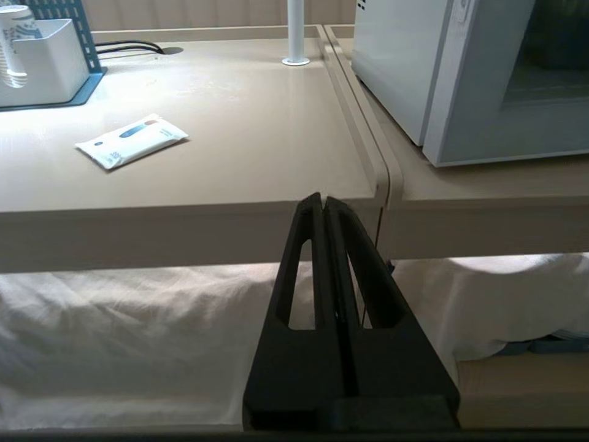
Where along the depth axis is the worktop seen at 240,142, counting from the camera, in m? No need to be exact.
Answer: That's 0.55 meters.
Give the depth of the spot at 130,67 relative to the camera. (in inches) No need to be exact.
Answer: The depth is 32 inches.
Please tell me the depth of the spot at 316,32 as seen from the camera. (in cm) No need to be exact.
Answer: That's 97 centimeters.
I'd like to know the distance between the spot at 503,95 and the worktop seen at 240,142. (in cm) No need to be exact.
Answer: Estimated: 32 centimeters.
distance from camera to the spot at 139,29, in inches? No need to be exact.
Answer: 38 inches from the camera.
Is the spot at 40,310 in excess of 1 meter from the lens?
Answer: no
